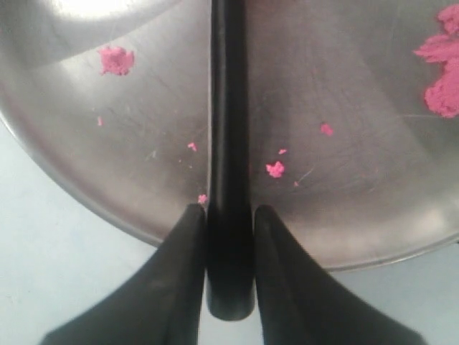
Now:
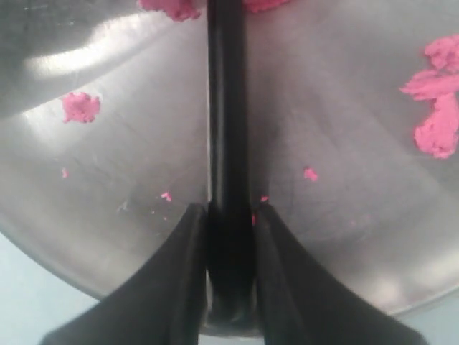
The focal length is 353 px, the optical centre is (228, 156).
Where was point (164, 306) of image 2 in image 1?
on the gripper
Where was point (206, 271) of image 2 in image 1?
on the gripper
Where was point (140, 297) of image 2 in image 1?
on the gripper
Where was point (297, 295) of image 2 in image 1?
on the gripper
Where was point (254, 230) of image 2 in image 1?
on the gripper
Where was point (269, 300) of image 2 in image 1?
on the gripper
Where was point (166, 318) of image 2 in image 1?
on the gripper
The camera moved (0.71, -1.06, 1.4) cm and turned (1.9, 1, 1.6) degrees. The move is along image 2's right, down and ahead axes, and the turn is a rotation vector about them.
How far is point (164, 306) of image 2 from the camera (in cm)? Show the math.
In image 1: it moves with the camera, so can't triangulate
Depth by eye: about 6.6 cm
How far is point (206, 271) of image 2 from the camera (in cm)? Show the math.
In image 1: it moves with the camera, so can't triangulate
Depth by eye: about 8.0 cm
